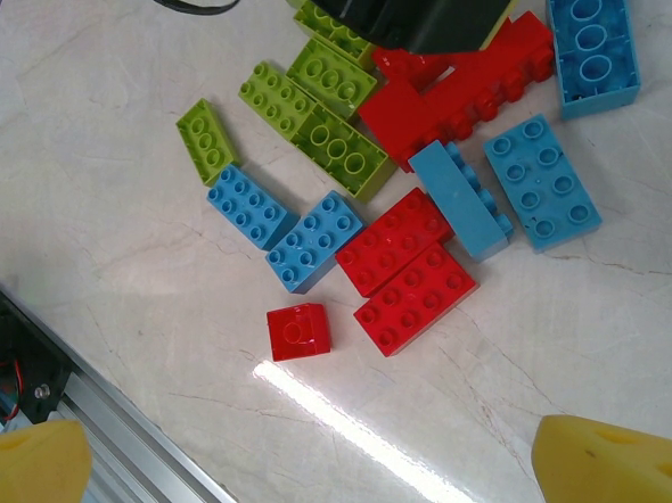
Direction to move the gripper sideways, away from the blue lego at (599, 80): left.
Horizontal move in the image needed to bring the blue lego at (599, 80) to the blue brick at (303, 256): left.
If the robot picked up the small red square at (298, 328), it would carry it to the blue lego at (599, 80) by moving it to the right in the frame.
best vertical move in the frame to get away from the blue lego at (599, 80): down
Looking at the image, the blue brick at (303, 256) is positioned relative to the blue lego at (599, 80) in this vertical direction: down.
